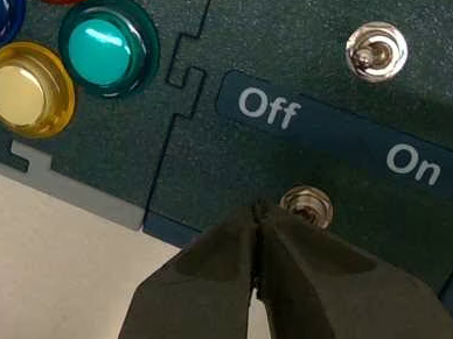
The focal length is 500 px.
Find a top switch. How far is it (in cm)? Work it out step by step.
Position in the image: (375, 51)
Opposite edges: (345, 52), (408, 52)
Apparent size = 408 − 345 = 63 px
Real size ≈ 1.7 cm
Distance from the camera = focal length × real size ÷ apparent size = 500 × 1.7 ÷ 63 = 13.5 cm
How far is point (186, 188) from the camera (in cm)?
16.7
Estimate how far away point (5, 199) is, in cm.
29.5
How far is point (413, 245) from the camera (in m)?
0.155
